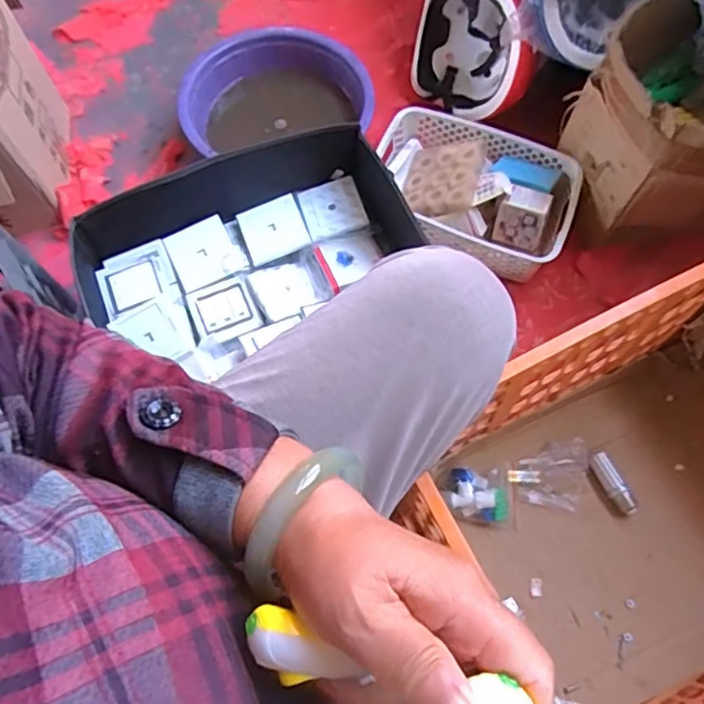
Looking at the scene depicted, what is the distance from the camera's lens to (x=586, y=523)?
2.600 ft

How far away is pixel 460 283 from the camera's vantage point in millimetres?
424

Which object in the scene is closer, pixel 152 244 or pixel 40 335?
pixel 40 335

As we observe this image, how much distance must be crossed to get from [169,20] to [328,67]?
39.9cm

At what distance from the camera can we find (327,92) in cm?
102.6

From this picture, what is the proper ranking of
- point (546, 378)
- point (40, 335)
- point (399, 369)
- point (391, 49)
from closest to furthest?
point (40, 335) < point (399, 369) < point (546, 378) < point (391, 49)

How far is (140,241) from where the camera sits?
0.870 metres

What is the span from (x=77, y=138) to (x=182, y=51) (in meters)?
0.255

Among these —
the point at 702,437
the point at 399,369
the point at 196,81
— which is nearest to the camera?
the point at 399,369

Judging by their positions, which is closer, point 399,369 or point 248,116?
point 399,369

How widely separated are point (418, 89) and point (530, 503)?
28.30 inches

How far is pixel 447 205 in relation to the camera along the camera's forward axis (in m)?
0.899

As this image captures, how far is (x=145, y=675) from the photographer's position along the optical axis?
0.672 feet

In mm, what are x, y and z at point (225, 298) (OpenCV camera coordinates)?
(-174, -73, 850)

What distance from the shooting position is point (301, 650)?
23.6cm

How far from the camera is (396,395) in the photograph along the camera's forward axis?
417 mm

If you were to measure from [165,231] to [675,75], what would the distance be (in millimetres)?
753

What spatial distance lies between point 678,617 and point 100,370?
756mm

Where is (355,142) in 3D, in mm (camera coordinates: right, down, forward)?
(5, -289, 855)

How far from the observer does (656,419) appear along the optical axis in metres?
0.835

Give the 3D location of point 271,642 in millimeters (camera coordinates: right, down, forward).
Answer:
(-31, 112, 235)

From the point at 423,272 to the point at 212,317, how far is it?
47.6 cm

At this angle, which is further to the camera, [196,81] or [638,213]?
[196,81]
